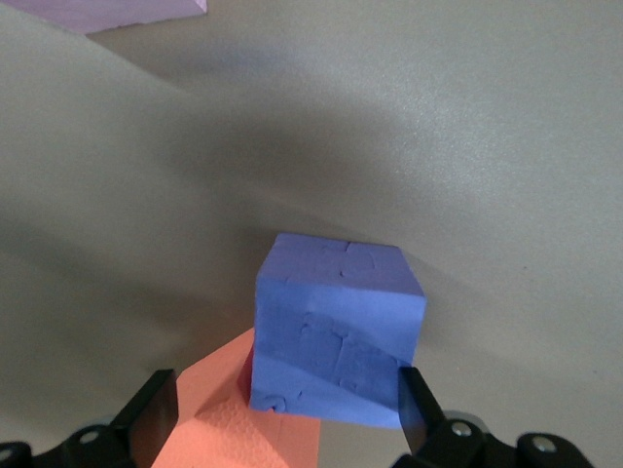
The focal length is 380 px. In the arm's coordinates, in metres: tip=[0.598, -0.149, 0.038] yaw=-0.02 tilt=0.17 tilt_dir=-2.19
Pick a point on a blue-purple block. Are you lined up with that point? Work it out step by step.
Blue-purple block: pixel (331, 323)
Spot straight below the gripper: (289, 372)
Offset right in the image ≈ 0.019 m
Offset up in the image ≈ 0.034 m
Image right, in the arm's axes = (cos(yaw), sin(yaw)) = (cos(-0.02), sin(-0.02)) = (1.000, -0.020)
Image up, in the arm's axes = (-sin(yaw), cos(yaw)) = (0.020, 1.000)
Move = offset right × image right + offset up × image up = 0.019 × (1.000, -0.020) + 0.034 × (0.020, 1.000) = (0.020, 0.034) m
New position = tip + move = (0.598, -0.149) + (0.020, 0.034) = (0.618, -0.115) m
Distance to move = √(0.020² + 0.034²) = 0.039 m
Lined up (within 0.02 m)? 0.039 ≥ 0.02, so no
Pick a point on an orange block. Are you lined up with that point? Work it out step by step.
Orange block: pixel (235, 424)
Spot straight below the gripper: (289, 372)
Offset right in the image ≈ -0.020 m
Offset up in the image ≈ -0.010 m
Image right, in the arm's axes = (cos(yaw), sin(yaw)) = (cos(-0.02), sin(-0.02)) = (1.000, -0.020)
Image up, in the arm's axes = (-sin(yaw), cos(yaw)) = (0.020, 1.000)
Move = offset right × image right + offset up × image up = -0.020 × (1.000, -0.020) + (-0.010) × (0.020, 1.000) = (-0.020, -0.010) m
New position = tip + move = (0.598, -0.149) + (-0.020, -0.010) = (0.578, -0.159) m
Distance to move = √((-0.020)² + (-0.010)²) = 0.022 m
Lined up (within 0.02 m)? 0.022 ≥ 0.02, so no
